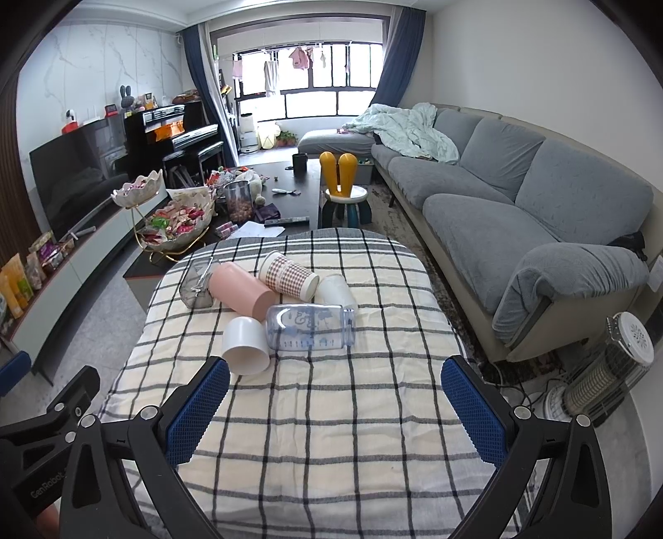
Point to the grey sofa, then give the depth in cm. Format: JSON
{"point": [518, 216], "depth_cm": 96.4}
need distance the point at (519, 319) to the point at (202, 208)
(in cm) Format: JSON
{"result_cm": 106.1}
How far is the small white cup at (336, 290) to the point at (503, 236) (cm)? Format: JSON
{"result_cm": 74.6}
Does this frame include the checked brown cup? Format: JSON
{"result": true}
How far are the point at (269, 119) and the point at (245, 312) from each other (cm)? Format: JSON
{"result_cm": 484.7}
